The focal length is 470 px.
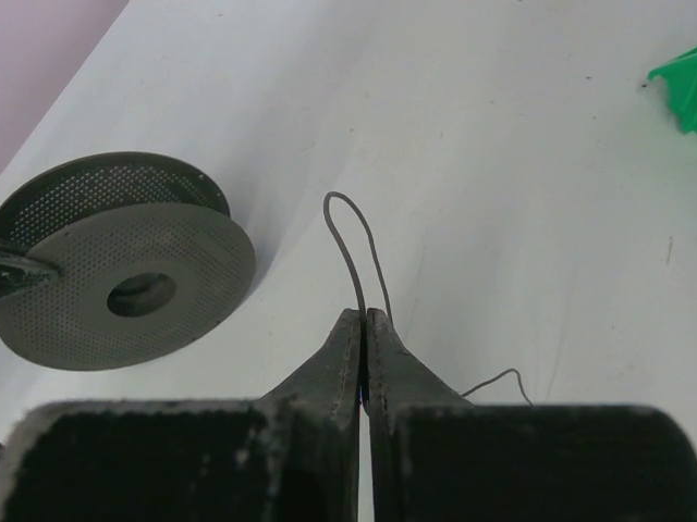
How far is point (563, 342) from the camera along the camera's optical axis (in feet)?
1.22

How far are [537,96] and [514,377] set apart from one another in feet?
0.96

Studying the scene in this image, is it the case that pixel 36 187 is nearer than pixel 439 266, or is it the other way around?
pixel 36 187

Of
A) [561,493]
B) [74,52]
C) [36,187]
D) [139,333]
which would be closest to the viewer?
[561,493]

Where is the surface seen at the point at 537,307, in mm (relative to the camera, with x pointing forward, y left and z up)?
(391, -160, -39)

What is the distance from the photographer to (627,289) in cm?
37.4

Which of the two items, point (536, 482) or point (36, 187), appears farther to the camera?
point (36, 187)

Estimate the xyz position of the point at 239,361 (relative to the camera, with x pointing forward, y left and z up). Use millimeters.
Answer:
(458, 106, -98)

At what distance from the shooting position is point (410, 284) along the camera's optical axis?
1.430 feet

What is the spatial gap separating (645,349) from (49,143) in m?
0.80

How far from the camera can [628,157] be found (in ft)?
1.38

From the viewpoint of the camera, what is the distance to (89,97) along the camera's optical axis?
0.73m

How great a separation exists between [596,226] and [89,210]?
1.361 feet

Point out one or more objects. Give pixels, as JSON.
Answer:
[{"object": "strand", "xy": [344, 248]}]

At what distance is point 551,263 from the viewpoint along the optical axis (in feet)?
1.32

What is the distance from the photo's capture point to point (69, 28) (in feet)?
2.64

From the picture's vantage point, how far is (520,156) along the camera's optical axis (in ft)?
1.50

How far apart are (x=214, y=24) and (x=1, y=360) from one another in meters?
0.54
